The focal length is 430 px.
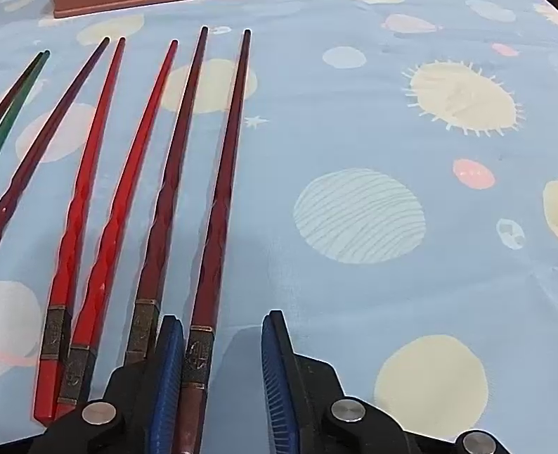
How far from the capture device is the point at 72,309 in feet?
0.438

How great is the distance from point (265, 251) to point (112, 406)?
0.085 meters

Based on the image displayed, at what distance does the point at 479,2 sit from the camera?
0.314 m

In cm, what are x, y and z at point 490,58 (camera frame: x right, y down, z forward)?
(13.9, -10.6, 24.3)

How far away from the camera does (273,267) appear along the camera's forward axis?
0.146m

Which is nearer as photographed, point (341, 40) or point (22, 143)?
point (22, 143)

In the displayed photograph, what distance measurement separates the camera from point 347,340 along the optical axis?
0.129 metres

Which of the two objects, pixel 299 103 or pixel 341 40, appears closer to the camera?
pixel 299 103

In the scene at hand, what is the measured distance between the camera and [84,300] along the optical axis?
13.5 centimetres

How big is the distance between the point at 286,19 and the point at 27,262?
0.225 m

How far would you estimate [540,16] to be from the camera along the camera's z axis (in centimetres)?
30.9

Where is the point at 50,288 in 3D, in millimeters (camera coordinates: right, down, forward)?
(-81, 22, 140)

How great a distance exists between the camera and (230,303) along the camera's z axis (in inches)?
5.41

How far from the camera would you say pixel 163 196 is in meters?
0.166

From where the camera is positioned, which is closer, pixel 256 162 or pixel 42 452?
pixel 42 452

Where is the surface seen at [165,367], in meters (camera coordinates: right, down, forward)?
(-0.025, 0.032, 0.093)

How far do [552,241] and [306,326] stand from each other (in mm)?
106

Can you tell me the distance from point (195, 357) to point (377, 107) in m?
0.146

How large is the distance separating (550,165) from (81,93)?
0.822ft

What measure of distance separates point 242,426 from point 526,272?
0.368 feet

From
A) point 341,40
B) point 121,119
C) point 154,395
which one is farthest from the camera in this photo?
point 341,40

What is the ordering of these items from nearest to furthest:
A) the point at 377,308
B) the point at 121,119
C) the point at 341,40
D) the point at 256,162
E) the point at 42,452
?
the point at 42,452
the point at 377,308
the point at 256,162
the point at 121,119
the point at 341,40

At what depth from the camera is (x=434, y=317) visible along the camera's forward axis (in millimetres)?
133
